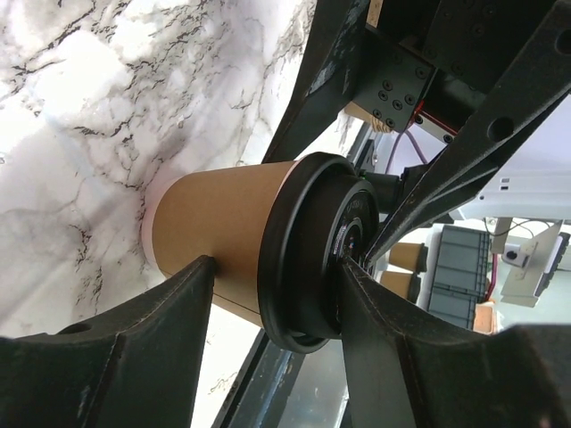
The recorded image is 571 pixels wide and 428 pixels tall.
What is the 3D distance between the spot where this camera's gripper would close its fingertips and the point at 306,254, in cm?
2.5

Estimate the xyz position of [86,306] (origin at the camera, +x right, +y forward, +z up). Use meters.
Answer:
(-0.094, 0.161, -0.041)

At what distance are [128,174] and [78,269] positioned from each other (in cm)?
4.9

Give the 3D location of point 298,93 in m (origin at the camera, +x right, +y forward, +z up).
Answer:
(0.005, 0.170, 0.061)

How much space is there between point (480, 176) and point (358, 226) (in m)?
0.07

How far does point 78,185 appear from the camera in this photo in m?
0.15

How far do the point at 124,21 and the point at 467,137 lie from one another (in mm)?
155

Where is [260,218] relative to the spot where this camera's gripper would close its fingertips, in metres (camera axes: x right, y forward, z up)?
(-0.004, -0.016, 0.019)

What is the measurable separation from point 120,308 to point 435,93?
0.18m

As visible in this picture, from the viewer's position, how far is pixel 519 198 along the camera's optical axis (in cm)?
41.2

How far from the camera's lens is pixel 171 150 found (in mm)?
193

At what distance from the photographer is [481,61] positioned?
0.479 feet

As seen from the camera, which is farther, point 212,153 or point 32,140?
point 212,153

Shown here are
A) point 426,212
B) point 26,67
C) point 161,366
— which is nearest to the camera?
point 161,366

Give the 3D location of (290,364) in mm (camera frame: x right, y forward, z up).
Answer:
(3, 415, -174)

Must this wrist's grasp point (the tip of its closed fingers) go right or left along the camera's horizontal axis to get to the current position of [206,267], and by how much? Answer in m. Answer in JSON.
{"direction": "left", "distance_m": 0.024}

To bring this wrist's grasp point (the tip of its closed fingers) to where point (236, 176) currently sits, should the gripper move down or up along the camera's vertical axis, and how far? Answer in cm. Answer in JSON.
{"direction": "up", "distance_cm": 3.8}

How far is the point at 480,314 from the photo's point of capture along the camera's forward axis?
236.8 cm

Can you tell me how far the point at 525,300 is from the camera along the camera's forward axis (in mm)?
729

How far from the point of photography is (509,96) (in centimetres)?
12.4

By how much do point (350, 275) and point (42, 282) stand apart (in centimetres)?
12.4

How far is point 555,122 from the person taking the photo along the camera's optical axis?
0.57 metres

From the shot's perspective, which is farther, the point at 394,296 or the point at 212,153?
the point at 212,153

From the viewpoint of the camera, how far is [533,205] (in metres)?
0.41

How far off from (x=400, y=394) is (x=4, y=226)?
0.14 m

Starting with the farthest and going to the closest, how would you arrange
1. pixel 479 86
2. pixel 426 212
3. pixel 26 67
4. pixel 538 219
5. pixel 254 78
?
pixel 538 219 > pixel 254 78 > pixel 426 212 > pixel 479 86 > pixel 26 67
